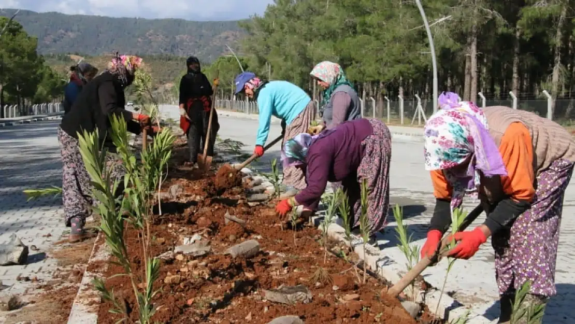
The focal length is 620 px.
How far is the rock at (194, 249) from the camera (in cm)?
466.8
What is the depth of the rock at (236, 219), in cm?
546.1
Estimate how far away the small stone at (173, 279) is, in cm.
394.4
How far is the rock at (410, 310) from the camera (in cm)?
344.3
